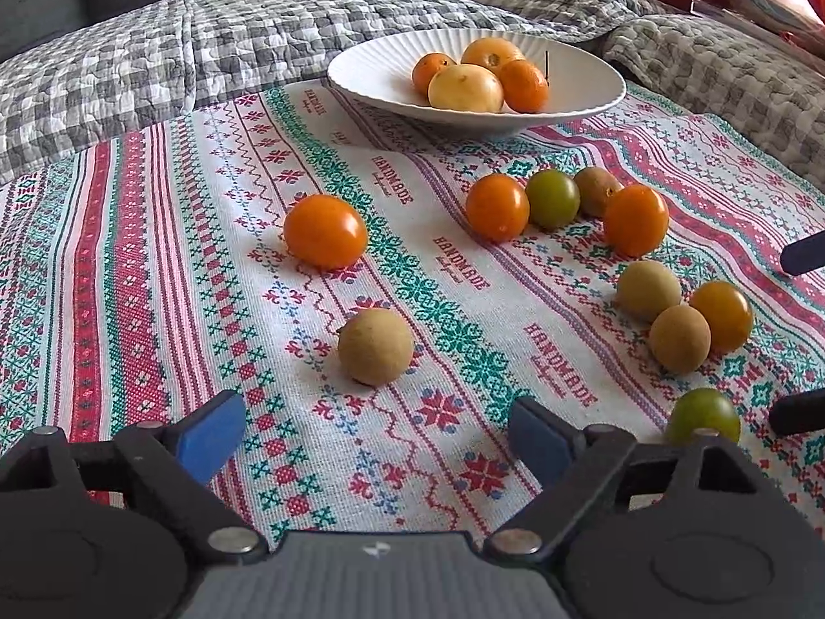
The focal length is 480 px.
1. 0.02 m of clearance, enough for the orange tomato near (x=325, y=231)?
No.
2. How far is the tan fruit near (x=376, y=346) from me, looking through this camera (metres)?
0.159 m from the camera.
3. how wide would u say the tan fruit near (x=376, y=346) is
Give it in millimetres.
Just about 26 mm.
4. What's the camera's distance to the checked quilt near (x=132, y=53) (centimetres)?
Approximately 34.8 cm.
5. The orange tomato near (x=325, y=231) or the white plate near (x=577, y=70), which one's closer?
The orange tomato is nearer the lens.
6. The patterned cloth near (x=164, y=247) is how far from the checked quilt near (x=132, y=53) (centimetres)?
Somewhere around 24.8 cm.
